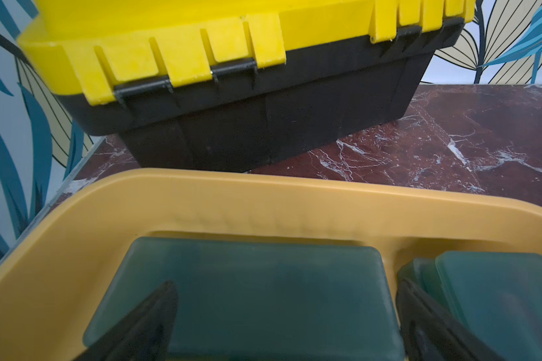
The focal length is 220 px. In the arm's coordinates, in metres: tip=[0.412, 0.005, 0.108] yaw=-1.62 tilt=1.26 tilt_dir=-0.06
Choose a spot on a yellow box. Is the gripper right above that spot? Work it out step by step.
Yellow box: pixel (278, 202)
Going straight down, the gripper lands at: (282, 322)
Error right in the picture ≈ -0.005 m
Error up in the picture ≈ 0.068 m
Picture right, in the arm's axes = (cos(yaw), sin(yaw)) = (cos(-1.62), sin(-1.62)) = (-0.049, -0.999)
Picture up, in the arm's axes = (-sin(yaw), cos(yaw)) = (0.999, -0.049)
Move = error right × picture right + error up × picture up = -0.005 × (-0.049, -0.999) + 0.068 × (0.999, -0.049) = (0.068, 0.002) m
Goal = tip + move = (0.412, 0.005) + (0.068, 0.002) = (0.480, 0.007) m
Distance to move = √(0.068² + 0.002²) = 0.068 m
Lined up (within 0.02 m)? 0.068 ≥ 0.02, so no
